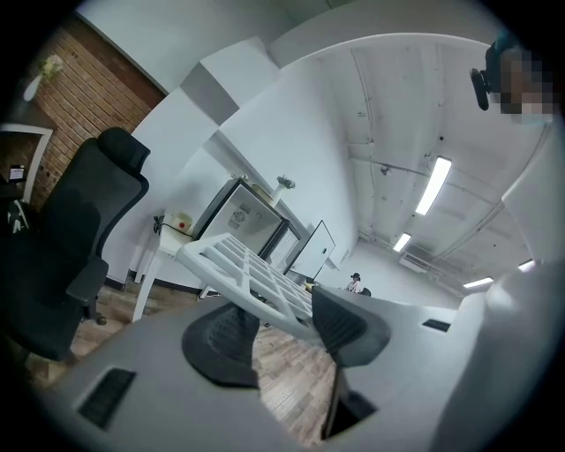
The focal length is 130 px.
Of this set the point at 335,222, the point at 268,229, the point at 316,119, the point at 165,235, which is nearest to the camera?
the point at 165,235

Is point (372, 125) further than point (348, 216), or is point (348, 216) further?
point (348, 216)

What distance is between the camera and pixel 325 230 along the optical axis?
2.112 m

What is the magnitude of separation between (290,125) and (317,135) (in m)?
0.465

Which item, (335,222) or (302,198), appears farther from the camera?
(335,222)

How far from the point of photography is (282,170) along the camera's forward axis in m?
1.309

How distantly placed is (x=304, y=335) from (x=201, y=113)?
3.650ft

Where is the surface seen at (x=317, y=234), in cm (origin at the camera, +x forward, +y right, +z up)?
(197.4, 52.2, -15.3)

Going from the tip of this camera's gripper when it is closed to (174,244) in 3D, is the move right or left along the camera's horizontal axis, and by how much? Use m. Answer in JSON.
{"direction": "left", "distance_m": 0.548}

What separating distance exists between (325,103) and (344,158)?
3.202 feet

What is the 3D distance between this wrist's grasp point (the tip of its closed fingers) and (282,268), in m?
1.087

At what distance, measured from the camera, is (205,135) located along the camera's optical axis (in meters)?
0.715

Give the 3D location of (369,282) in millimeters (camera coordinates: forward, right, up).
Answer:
(3789, 2892, -1935)

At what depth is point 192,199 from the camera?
0.954m

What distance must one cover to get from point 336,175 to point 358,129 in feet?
2.615

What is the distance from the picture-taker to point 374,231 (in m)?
3.859

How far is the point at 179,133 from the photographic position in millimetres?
607

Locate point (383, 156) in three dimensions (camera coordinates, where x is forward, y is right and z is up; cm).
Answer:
(177.1, 168.3, 113.4)

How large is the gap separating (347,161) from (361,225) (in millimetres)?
2446

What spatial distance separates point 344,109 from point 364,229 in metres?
3.551

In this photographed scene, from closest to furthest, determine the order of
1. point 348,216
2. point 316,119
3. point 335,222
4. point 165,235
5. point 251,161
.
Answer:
point 165,235, point 251,161, point 316,119, point 335,222, point 348,216

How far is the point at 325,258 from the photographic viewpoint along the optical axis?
2.615 metres

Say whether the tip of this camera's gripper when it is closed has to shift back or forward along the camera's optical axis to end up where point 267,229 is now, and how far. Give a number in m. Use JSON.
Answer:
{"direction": "forward", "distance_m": 0.821}

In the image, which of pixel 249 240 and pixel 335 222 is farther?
pixel 335 222

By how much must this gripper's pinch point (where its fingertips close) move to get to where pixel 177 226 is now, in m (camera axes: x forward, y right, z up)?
(0.571, -0.647, 0.041)

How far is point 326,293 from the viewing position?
0.080m

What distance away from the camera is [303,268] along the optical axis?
6.926 ft
